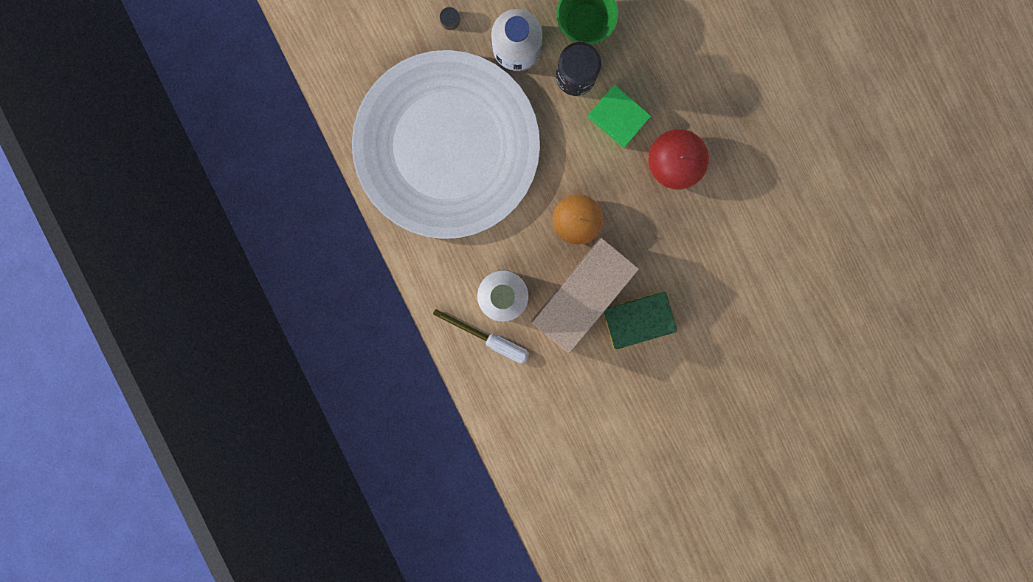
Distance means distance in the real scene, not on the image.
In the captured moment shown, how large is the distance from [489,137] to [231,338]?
2.128 ft

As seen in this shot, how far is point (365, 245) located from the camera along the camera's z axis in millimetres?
2919

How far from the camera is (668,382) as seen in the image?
2.017 meters

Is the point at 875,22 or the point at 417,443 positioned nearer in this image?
the point at 875,22

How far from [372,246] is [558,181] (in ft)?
3.176

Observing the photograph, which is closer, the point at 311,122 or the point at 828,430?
the point at 828,430

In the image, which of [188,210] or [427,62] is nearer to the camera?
[427,62]

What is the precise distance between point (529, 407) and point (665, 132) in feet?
1.327

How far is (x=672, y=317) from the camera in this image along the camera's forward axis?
1.984 m

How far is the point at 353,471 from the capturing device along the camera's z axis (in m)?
2.927

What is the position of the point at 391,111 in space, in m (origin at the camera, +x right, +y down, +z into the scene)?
(-0.165, -0.237, 2.002)

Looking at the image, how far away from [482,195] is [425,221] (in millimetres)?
84

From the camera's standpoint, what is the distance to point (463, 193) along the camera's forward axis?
200.9 cm

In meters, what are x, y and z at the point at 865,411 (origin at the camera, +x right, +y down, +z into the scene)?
(0.465, 0.161, 2.018)

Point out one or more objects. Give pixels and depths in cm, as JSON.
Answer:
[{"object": "bottle", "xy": [516, 40], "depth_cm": 184.3}, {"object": "sponge", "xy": [640, 320], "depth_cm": 198.4}]

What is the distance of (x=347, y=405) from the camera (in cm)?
292.5

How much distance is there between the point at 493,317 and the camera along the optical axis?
1.891 m

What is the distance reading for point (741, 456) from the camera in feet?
6.623
